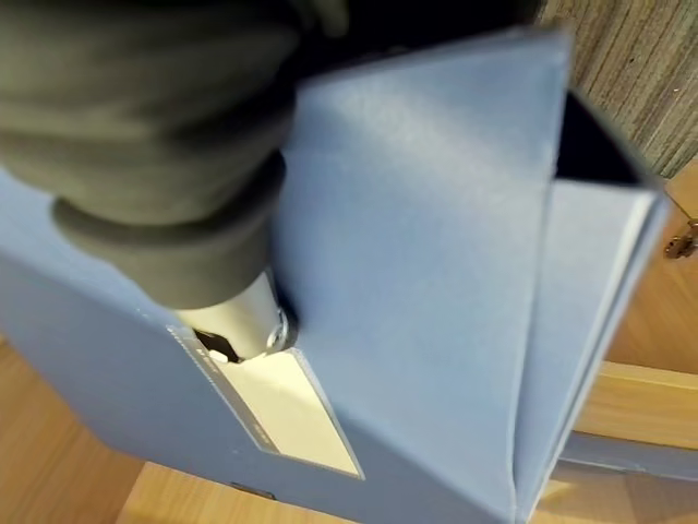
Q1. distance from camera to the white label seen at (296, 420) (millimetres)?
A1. 129 mm

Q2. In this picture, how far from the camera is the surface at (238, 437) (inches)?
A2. 6.3 in

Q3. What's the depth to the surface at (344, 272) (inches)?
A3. 2.9 in

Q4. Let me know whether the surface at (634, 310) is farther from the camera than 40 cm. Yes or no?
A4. Yes

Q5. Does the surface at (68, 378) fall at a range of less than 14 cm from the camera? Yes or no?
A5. No

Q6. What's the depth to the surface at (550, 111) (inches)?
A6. 1.6 in

